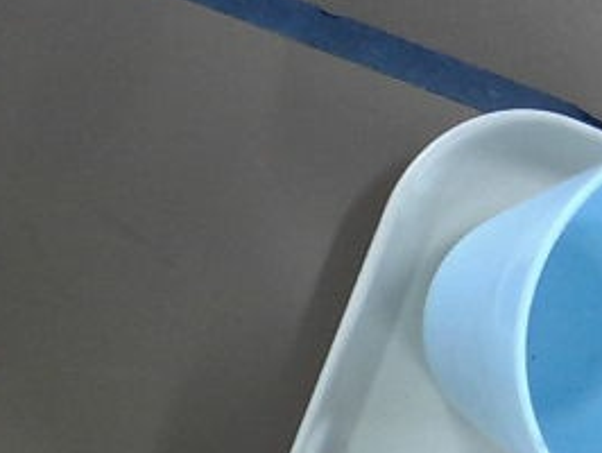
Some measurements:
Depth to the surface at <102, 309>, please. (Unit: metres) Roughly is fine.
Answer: 0.25 m
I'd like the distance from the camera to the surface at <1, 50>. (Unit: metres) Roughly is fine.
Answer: 0.25 m
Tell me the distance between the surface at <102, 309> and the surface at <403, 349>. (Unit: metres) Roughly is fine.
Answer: 0.07 m
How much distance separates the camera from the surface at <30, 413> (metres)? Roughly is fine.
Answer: 0.25 m
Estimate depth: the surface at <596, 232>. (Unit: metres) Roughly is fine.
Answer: 0.27 m
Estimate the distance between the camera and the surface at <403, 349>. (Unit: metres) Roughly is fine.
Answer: 0.26 m
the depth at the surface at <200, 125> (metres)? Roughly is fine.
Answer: 0.26 m
